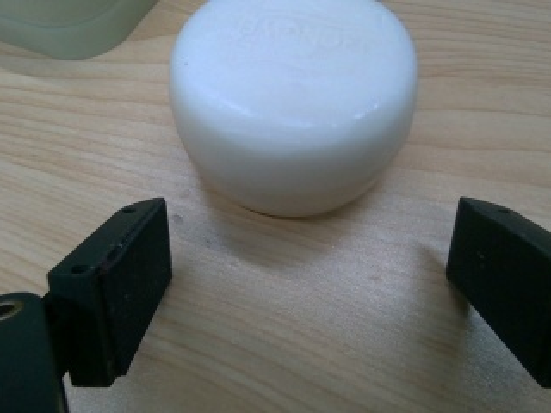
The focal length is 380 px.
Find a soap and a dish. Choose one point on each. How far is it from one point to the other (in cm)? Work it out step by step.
Soap: pixel (293, 95), depth ≈ 8.4 cm
Dish: pixel (43, 21), depth ≈ 13.1 cm
Offset across the image ≈ 9.5 cm
Depth offset = 13.1 - 8.4 = 4.7 cm
Straight-line distance = sqrt(offset across the image^2 + depth offset^2) = sqrt(9.5^2 + 4.7^2) = 10.6 cm
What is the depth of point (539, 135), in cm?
12.6
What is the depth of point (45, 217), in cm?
11.3
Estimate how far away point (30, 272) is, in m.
0.105
